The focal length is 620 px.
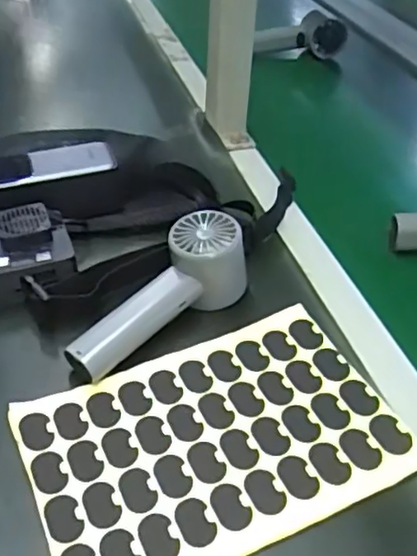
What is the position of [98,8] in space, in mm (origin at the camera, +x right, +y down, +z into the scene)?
(-201, -491, 1136)

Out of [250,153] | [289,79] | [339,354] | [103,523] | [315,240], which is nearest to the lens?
[103,523]

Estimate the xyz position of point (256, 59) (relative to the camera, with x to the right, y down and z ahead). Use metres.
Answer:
(0.072, -0.325, 0.931)

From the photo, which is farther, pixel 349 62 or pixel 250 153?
pixel 349 62

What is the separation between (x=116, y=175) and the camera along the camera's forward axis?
0.575 meters

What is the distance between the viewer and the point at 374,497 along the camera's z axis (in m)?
0.359

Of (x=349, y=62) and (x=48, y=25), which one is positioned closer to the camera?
(x=349, y=62)

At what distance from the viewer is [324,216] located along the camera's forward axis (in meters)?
1.043

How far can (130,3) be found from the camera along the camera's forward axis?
109.8cm

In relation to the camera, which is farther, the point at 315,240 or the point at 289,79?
the point at 289,79

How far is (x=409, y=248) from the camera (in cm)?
54.3

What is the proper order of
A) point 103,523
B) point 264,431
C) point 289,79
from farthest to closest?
point 289,79
point 264,431
point 103,523

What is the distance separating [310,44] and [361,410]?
2.235 feet

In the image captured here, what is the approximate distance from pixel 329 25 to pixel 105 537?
0.807 meters

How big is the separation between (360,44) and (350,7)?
0.244 meters

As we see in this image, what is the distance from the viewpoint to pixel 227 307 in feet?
1.596

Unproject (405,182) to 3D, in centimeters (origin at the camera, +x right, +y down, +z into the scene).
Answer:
(31.1, -15.0, 98.5)

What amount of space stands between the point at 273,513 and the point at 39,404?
166 mm

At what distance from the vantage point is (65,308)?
46.6 cm

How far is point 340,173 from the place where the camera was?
1.001 metres

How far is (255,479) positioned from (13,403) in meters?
0.165

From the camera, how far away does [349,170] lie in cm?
99.6

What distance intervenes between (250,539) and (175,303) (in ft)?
0.577
